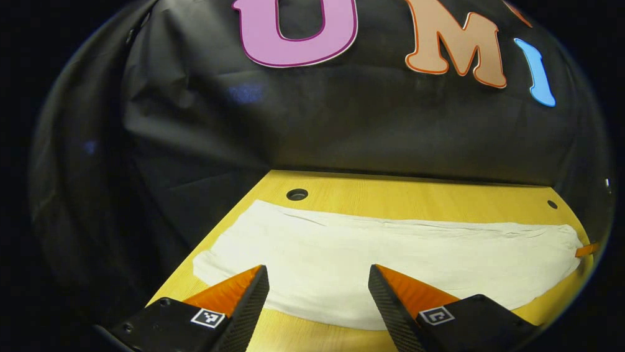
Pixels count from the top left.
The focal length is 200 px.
Which one is deeper in the image, point (334, 181) or the trousers at (394, 262)? point (334, 181)
What is the distance between the trousers at (394, 262) and point (313, 112), measured point to point in mm? Just the number. 398
Figure out the depth difference between point (209, 117) and the closer point (429, 72)
[mm] Just the number. 227
Find which of point (169, 235) and point (320, 117) lies farther from the camera. point (169, 235)
How far apart are point (416, 196) and point (334, 181) in real space, point to point in mm? Just the number. 230
depth from camera for point (313, 112)
[mm] Just the number. 455
